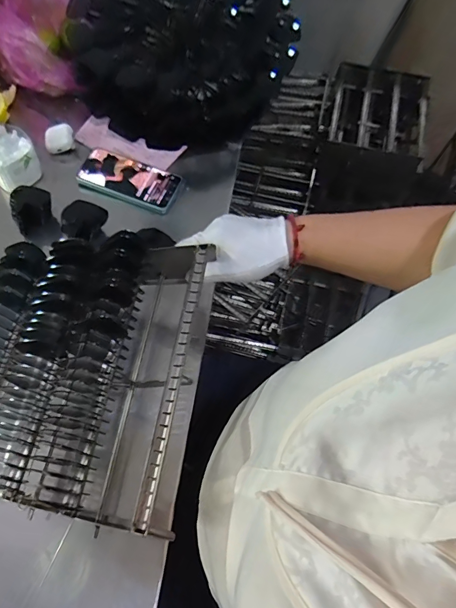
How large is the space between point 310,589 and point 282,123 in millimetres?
1274

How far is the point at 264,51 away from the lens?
780 millimetres

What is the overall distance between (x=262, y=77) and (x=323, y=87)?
0.574 meters

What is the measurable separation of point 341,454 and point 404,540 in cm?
5.9

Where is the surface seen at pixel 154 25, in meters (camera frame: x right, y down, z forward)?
(-0.138, -0.438, 0.751)

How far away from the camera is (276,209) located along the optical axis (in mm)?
1274

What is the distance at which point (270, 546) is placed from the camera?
9.13 inches

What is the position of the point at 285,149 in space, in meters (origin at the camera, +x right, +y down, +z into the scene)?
(0.144, -0.426, 1.361)

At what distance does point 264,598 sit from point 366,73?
56.78 inches

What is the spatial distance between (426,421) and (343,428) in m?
0.043

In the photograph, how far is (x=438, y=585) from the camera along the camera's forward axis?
6.98 inches

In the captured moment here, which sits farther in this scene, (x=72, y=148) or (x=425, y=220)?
(x=72, y=148)

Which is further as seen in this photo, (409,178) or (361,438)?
(409,178)

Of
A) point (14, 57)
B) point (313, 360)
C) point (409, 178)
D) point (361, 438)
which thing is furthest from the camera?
point (409, 178)

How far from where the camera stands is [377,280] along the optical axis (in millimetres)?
480

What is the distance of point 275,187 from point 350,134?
0.813ft

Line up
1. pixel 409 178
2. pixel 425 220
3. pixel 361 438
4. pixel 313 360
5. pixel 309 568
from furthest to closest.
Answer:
pixel 409 178, pixel 425 220, pixel 313 360, pixel 361 438, pixel 309 568

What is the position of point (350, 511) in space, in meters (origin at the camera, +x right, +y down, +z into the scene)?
(0.070, 0.125, 0.226)

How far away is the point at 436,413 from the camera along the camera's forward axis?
0.225 m

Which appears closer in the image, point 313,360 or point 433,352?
point 433,352

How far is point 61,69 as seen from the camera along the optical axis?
70.8cm

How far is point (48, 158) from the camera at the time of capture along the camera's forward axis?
70.0 cm

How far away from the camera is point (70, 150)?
2.284ft
